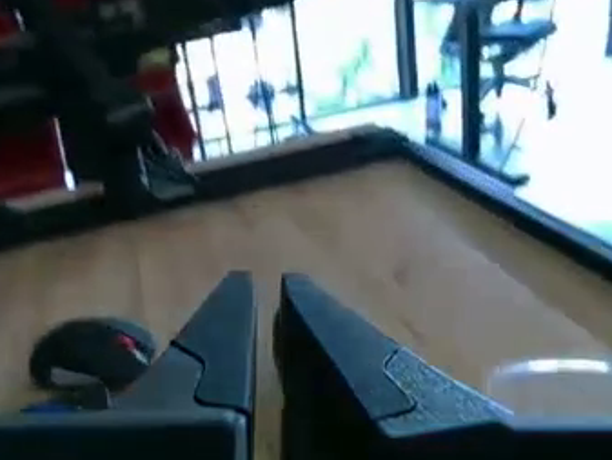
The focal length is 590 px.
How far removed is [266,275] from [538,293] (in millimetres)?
232

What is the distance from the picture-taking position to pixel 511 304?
1.589 feet

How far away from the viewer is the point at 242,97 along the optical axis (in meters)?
3.469

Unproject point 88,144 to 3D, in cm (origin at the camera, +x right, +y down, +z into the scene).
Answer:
(-26.7, -10.4, 68.3)

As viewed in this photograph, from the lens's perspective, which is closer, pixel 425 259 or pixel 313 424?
pixel 313 424

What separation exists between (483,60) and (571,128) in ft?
1.903

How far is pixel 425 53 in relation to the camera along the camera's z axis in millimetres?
3664

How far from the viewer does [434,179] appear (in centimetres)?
75.2

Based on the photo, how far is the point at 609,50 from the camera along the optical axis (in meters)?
3.868

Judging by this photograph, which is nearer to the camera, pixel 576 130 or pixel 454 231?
pixel 454 231

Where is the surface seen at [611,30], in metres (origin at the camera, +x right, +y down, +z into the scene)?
(1.853, -1.234, 3.829)

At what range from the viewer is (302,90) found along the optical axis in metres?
3.571

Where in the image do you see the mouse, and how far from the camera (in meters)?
(98, 351), 0.432 meters

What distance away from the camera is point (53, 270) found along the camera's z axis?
2.075 feet

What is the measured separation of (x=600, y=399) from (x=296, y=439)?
12.29 inches

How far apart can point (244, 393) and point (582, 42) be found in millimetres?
4293

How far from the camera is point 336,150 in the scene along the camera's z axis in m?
0.826

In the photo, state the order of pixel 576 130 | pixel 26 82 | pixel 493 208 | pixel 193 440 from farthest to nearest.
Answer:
pixel 576 130 > pixel 26 82 > pixel 493 208 > pixel 193 440
